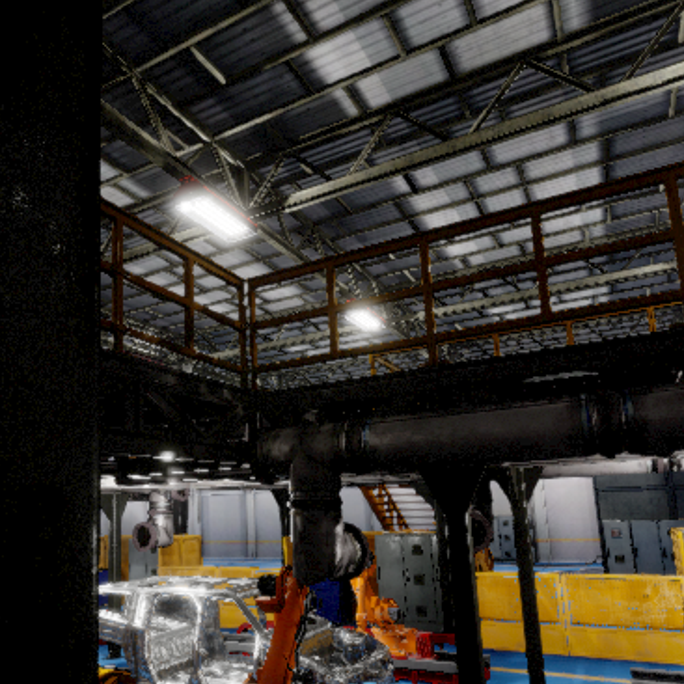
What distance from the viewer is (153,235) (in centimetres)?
549

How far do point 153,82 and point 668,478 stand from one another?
17814 millimetres

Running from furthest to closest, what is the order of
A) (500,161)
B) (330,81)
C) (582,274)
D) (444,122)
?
(582,274) > (500,161) > (444,122) > (330,81)

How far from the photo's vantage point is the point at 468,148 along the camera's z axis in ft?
31.1

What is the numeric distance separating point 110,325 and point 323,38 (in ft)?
18.6

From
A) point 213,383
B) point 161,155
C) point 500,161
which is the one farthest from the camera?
point 500,161

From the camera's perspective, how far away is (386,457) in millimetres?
5252

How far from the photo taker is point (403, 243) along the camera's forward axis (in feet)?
20.4

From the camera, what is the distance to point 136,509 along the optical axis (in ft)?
125

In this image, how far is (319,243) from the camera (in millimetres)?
13880

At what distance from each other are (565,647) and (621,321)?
1479cm

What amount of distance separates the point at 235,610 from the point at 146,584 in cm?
594

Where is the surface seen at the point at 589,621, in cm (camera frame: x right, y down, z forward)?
(454, 529, 1137)

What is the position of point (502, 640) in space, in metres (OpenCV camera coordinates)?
(3.11, 5.98, 11.80)

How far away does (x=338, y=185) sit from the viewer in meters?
10.2

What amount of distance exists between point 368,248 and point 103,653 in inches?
417

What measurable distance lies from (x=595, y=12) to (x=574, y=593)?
31.1 ft

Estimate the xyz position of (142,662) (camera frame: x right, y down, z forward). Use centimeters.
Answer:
(-280, 449, 755)

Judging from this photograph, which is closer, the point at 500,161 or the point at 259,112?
the point at 259,112

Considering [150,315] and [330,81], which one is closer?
[330,81]

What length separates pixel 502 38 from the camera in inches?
361

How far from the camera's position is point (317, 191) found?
34.0 ft

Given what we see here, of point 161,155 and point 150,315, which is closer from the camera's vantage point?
point 161,155
